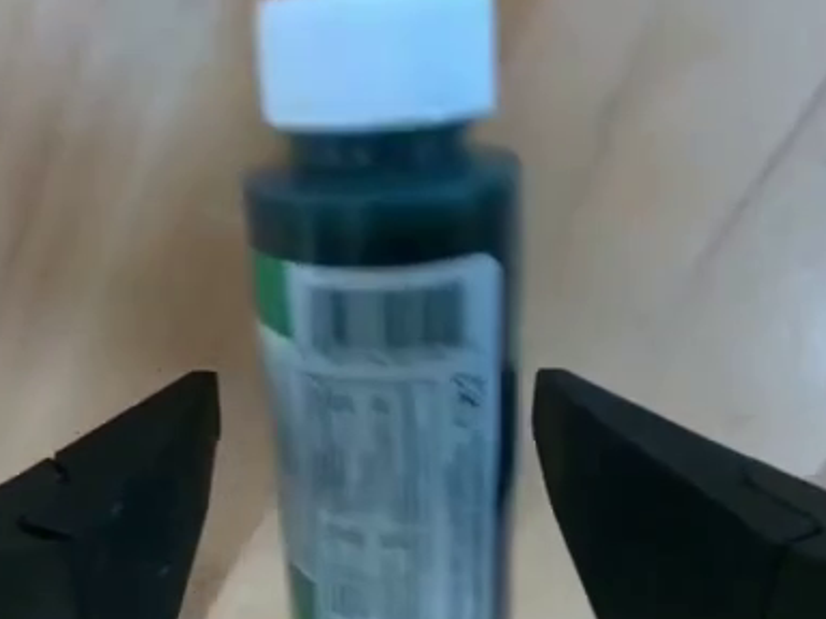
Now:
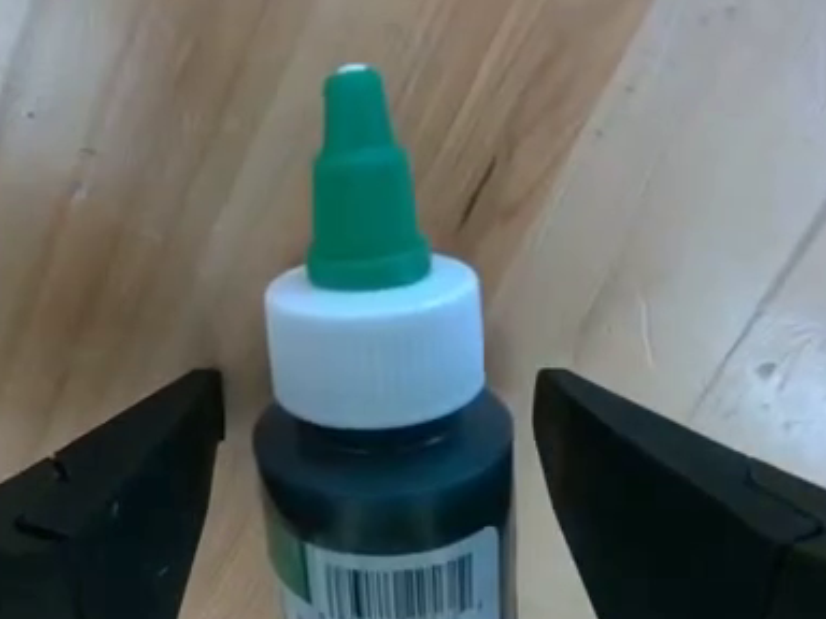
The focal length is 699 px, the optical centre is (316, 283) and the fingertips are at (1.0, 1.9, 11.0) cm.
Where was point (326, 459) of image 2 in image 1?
[314, 179]
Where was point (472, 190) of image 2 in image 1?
out of view
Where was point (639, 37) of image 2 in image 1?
out of view
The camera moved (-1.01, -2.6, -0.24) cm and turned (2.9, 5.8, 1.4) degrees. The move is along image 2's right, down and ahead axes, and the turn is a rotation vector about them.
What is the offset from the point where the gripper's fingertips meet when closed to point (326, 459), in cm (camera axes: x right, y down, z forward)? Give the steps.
Same point in image 1: (314, 179)
Lens distortion: small
Corrected for the turn = (314, 179) rotated by (-2.9, -5.8, -1.4) degrees = (241, 215)
Parallax in y = 215 - 459 = -244 px
Pixels from centre = 215 - 283 = -68 px
Depth = (focal length * move down - pixels from centre * move ahead) / parallax = (699 * (-2.6) - (-68) * (-0.24)) / (-244) = (-1817.4 - 16.32) / (-244) = -1833.72 / (-244) = 7.5 cm
Right of the camera = (x - centre x) * depth / focal length = (326 - 316) * 7.5 / 699 = 0.1 cm
Down from the camera = (y - centre y) * depth / focal length = (459 - 283) * 7.5 / 699 = 1.9 cm
From the fingertips = (right, down, depth) - fingertips = (0.1, 1.9, 7.5) - (1.0, 1.9, 11.0) = (-0.9, 0.0, -3.5) cm
Between the fingers? maybe
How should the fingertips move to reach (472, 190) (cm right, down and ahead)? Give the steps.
Same point in image 1: out of view, so can't triangulate
Estimated depth: about 9.9 cm
Right of the camera = (x - centre x) * depth / focal length = (472 - 316) * 9.9 / 699 = 2.2 cm
Down from the camera = (y - centre y) * depth / focal length = (190 - 283) * 9.9 / 699 = -1.3 cm
From the fingertips = (right, down, depth) - fingertips = (2.2, -1.3, 9.9) - (1.0, 1.9, 11.0) = (1.2, -3.2, -1.1) cm
Between the fingers? no
